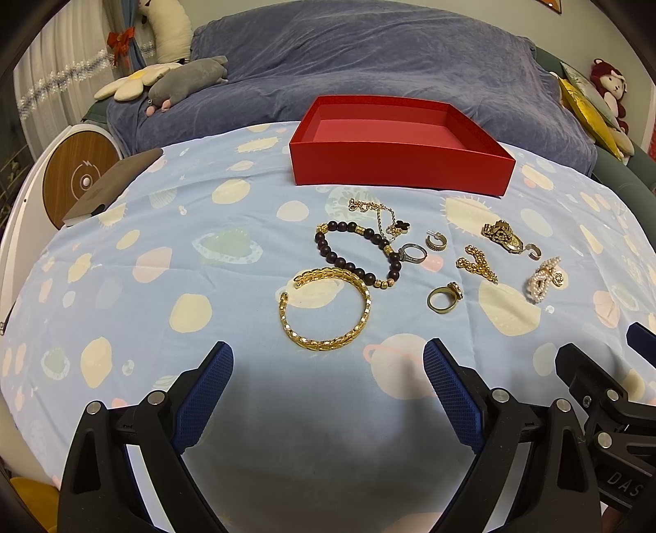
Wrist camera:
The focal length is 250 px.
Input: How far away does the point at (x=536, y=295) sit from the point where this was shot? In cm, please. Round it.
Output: 15
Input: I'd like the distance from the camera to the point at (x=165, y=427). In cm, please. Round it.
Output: 6
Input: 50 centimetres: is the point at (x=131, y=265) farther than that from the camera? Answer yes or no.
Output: No
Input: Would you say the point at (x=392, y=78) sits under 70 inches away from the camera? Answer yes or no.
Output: Yes
